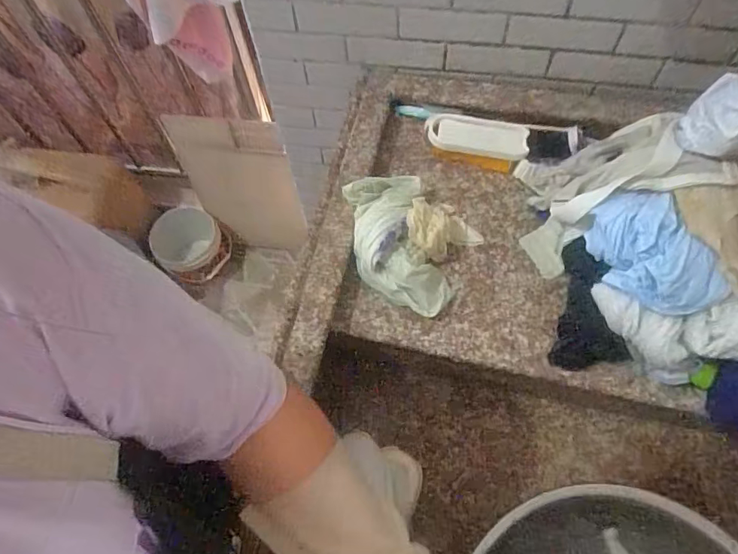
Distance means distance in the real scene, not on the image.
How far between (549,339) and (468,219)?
199mm

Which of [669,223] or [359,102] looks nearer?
[669,223]

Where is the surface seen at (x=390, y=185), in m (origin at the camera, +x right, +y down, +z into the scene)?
(0.028, -0.122, 0.655)

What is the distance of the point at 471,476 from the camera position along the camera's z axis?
681 mm

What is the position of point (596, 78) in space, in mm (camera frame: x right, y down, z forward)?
(341, -297, 734)

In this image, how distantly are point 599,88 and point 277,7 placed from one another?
497 millimetres

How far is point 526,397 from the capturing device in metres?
0.710

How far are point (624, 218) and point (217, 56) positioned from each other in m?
0.821

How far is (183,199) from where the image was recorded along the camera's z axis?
1.486 m

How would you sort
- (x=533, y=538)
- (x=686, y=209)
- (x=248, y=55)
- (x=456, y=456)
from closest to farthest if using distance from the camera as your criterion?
(x=686, y=209)
(x=533, y=538)
(x=456, y=456)
(x=248, y=55)

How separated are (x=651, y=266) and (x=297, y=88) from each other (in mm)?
628

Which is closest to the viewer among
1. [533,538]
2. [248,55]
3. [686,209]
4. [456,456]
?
[686,209]

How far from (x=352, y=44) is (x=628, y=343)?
1.925ft

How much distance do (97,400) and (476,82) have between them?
69.3 centimetres

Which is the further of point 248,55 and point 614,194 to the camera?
point 248,55

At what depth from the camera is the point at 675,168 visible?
529 mm

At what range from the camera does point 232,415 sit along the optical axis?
0.343 meters

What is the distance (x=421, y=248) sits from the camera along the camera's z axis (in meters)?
0.620

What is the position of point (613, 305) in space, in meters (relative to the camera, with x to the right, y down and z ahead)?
(0.287, 0.034, 0.575)

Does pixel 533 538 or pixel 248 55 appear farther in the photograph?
pixel 248 55

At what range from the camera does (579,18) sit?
0.663 m

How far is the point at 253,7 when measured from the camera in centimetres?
74.2

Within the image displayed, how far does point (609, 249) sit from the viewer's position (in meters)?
0.568
